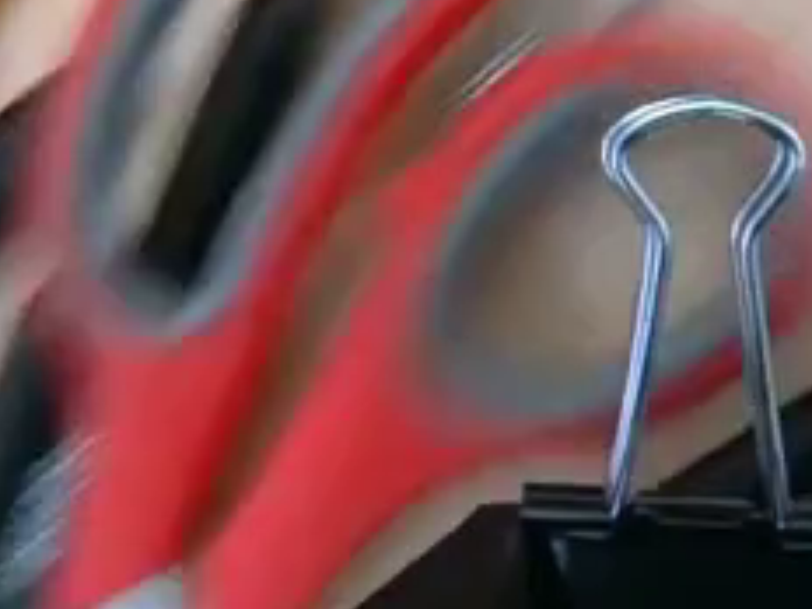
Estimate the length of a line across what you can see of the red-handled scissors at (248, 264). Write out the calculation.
Physical span ≈ 6.4 cm
Endpoints: (45, 134), (537, 450)
Span in pixels = sqrt((537 - 45)^2 + (450 - 134)^2) = 585 px
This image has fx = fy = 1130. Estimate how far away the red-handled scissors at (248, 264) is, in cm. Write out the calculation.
Depth = focal length * physical span / span in pixels = 1130 * 6.4 / 585 = 12.4 cm
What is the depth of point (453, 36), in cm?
11.7
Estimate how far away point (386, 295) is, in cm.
11.6
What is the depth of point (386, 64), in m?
0.115
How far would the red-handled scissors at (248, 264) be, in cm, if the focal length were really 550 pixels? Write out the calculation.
Depth = focal length * physical span / span in pixels = 550 * 6.4 / 585 = 6.0 cm
